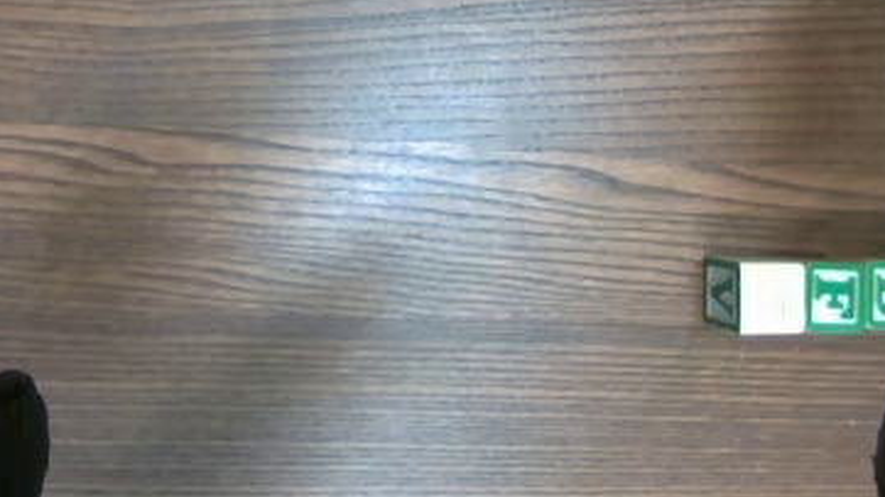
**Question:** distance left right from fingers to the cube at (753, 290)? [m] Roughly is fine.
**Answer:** Right 0.13m

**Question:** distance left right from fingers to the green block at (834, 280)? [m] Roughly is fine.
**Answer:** Right 0.17m

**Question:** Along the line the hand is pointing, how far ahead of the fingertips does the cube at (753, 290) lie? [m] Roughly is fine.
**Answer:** 0.20m

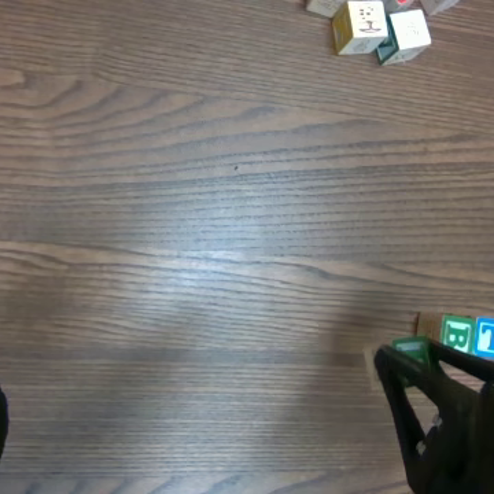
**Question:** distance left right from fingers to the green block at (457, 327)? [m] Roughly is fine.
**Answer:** Right 0.17m

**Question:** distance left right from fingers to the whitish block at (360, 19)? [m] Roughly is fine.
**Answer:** Right 0.10m

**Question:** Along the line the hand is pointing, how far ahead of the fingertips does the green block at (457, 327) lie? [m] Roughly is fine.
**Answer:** 0.21m

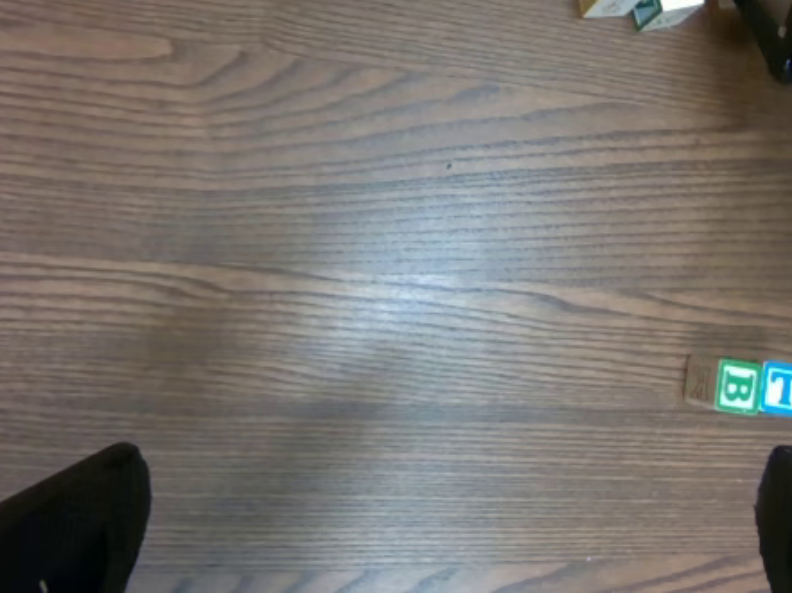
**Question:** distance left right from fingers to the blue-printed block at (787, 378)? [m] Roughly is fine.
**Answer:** Right 0.21m

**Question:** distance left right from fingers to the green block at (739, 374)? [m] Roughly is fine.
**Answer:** Right 0.17m

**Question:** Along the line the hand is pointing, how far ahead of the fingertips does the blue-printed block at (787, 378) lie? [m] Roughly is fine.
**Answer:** 0.21m

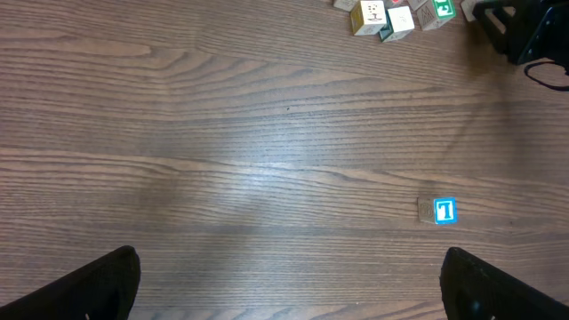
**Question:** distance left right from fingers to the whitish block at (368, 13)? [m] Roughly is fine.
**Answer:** Right 0.10m

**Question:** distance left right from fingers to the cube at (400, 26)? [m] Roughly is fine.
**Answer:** Right 0.14m

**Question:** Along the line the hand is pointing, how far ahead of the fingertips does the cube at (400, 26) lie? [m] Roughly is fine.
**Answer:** 0.32m

